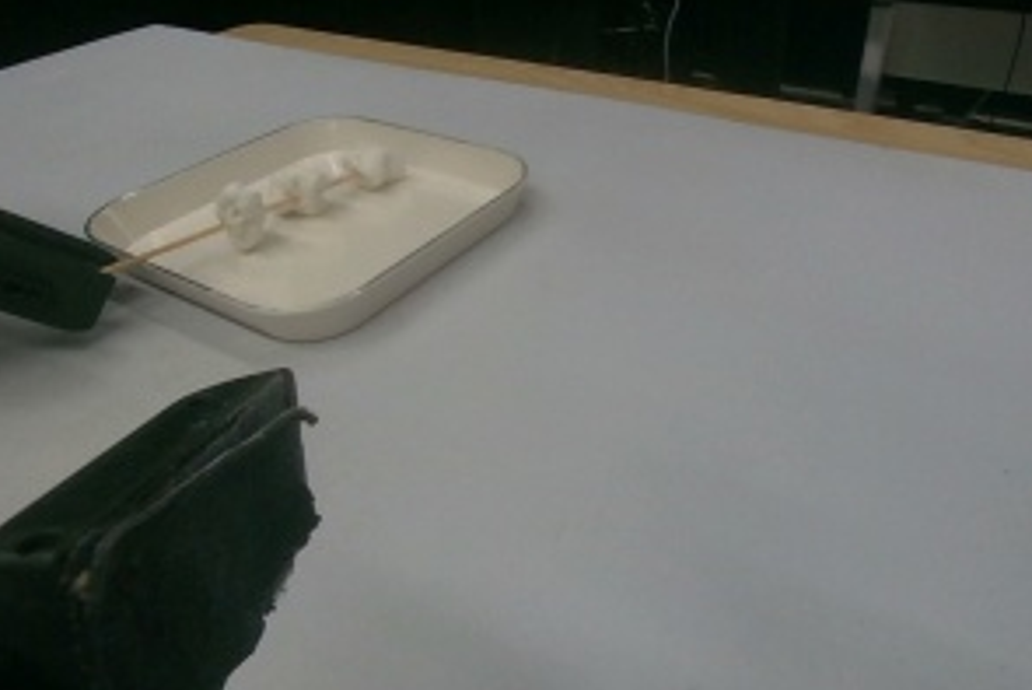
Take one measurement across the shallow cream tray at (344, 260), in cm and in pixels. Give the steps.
Real size ≈ 15.6 cm
Opposite edges: (173, 290), (494, 151)
Size in pixels = √((494 - 173)² + (290 - 151)²) = 350 px
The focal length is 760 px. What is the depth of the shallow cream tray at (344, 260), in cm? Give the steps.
Depth = focal length · real size / size in pixels = 760 · 15.6 / 350 = 33.9 cm
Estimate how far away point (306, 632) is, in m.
0.186
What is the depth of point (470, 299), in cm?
29.8
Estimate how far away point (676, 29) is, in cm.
185.3
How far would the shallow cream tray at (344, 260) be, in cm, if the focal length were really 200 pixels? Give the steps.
Depth = focal length · real size / size in pixels = 200 · 15.6 / 350 = 8.9 cm
